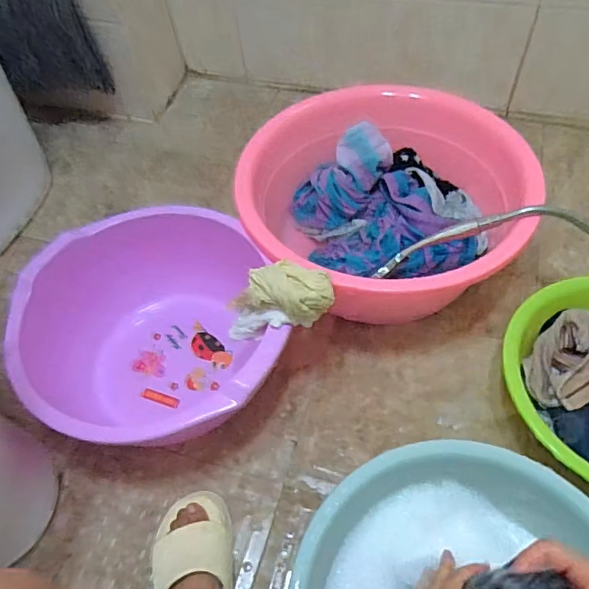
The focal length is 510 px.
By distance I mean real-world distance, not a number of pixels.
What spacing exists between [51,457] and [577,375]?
77.5 cm

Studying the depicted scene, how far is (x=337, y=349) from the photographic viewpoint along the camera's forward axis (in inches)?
33.33

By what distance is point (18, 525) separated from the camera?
0.733m

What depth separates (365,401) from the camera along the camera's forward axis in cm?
79.8

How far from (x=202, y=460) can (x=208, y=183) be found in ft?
1.871

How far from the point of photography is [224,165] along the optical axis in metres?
1.082

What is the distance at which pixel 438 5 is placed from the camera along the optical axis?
39.35 inches

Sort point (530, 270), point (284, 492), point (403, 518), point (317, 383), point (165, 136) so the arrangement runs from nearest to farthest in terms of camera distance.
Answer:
1. point (403, 518)
2. point (284, 492)
3. point (317, 383)
4. point (530, 270)
5. point (165, 136)

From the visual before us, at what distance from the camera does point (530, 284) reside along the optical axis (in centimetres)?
89.6

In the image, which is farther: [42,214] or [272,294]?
[42,214]

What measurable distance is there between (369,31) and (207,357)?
76.1 centimetres

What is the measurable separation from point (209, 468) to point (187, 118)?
0.770m

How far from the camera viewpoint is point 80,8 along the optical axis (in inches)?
38.48

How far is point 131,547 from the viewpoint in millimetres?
699

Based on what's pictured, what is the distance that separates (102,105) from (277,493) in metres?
0.892

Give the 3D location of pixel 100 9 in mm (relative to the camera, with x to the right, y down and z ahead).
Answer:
(-373, -549, 990)

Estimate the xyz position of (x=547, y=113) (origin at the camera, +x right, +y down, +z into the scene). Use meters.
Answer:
(0.541, -0.386, 1.095)

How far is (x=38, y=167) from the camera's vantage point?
1004mm

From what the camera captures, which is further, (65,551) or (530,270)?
(530,270)

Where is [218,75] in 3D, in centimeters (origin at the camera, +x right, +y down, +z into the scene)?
(-18.2, -52.5, 122.9)

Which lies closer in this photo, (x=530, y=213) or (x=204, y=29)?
(x=530, y=213)

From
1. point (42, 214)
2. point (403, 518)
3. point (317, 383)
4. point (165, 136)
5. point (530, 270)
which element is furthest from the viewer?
point (165, 136)

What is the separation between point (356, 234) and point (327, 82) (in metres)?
0.470
